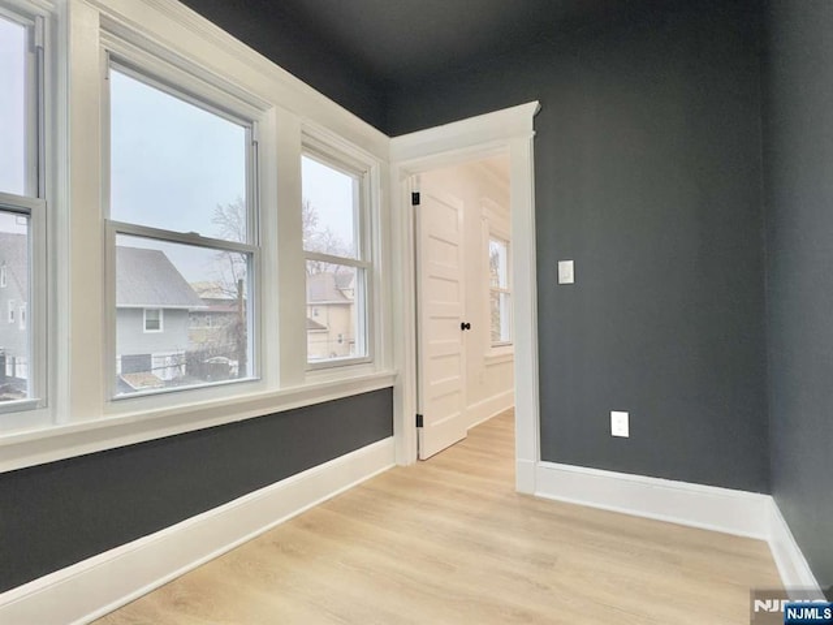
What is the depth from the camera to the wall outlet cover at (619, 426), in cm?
237.3
